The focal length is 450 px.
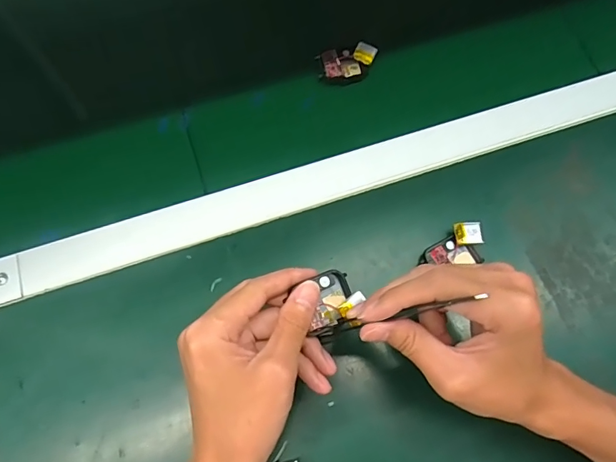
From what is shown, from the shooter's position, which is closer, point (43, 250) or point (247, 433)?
point (247, 433)

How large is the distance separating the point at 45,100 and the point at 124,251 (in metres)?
0.49

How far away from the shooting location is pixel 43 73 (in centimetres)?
71.2

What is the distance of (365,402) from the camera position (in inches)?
13.66

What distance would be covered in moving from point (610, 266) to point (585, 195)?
0.07 meters

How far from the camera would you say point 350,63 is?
0.45 m

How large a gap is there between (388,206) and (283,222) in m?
0.10

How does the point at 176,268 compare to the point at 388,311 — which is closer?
the point at 388,311

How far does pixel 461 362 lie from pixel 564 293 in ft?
0.56

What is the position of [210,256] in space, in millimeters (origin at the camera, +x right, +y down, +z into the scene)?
(-81, 21, 380)

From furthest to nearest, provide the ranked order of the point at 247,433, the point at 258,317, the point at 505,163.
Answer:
1. the point at 505,163
2. the point at 258,317
3. the point at 247,433

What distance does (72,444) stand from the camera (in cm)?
33.4

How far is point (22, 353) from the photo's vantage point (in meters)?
0.35

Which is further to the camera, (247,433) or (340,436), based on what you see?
(340,436)

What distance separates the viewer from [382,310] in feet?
0.88

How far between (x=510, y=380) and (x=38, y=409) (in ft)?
1.09

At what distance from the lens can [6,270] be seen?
373 millimetres

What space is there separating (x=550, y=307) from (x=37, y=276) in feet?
1.39

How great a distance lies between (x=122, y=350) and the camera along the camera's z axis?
35.6cm

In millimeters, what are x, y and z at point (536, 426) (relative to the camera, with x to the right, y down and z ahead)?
(142, 121, 281)

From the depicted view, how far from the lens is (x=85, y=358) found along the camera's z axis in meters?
0.35

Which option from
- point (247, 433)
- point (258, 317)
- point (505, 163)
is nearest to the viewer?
point (247, 433)

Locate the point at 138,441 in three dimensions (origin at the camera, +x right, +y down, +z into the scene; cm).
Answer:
(-12.5, 15.6, 33.5)
